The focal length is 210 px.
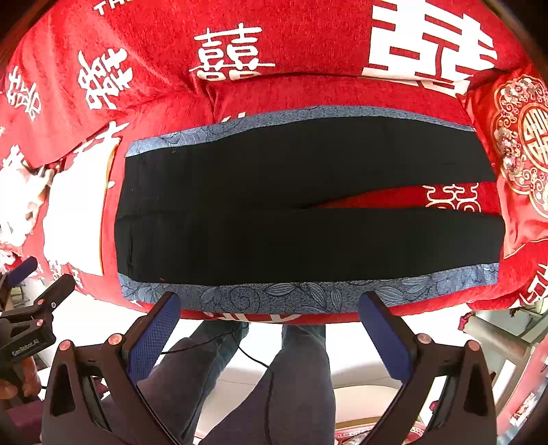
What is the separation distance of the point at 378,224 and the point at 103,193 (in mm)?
593

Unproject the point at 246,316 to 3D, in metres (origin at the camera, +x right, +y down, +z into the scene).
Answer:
(-0.043, 0.159, 0.379)

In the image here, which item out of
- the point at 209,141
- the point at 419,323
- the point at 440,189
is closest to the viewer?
the point at 440,189

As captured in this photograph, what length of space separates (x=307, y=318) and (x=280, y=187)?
0.229m

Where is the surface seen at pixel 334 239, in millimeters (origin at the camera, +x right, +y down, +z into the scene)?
(96, 9, 296)

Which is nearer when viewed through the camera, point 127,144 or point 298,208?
point 298,208

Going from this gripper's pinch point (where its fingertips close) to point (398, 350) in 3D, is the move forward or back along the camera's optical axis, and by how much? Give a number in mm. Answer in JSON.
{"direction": "back", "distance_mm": 66}

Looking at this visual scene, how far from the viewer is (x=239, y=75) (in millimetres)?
341

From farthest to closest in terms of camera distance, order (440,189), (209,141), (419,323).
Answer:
(419,323)
(209,141)
(440,189)

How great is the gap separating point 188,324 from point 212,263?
0.713 m

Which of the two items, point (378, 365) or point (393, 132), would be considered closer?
point (393, 132)

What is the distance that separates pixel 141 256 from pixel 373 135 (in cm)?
47.6

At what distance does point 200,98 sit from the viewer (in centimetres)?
40.4

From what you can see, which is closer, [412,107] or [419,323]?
[412,107]

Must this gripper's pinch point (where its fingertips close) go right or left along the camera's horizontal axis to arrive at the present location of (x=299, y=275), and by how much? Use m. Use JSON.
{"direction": "right", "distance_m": 0.045}

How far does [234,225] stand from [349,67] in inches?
15.09

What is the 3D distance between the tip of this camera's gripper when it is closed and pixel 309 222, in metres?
0.191

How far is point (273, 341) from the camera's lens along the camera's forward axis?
0.813 metres

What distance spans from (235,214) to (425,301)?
377 millimetres

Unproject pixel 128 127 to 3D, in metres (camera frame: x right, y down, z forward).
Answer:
(-0.388, -0.295, 0.433)

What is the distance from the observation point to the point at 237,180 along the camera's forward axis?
0.339 m

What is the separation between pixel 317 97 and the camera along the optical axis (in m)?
0.343

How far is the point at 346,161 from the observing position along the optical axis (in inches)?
11.97

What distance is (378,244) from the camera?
11.18 inches

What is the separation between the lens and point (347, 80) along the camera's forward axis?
0.336 meters

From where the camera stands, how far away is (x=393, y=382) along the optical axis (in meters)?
0.707

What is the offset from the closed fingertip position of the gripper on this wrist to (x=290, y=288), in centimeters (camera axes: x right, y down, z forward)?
(3.2, 4.7, 18.3)
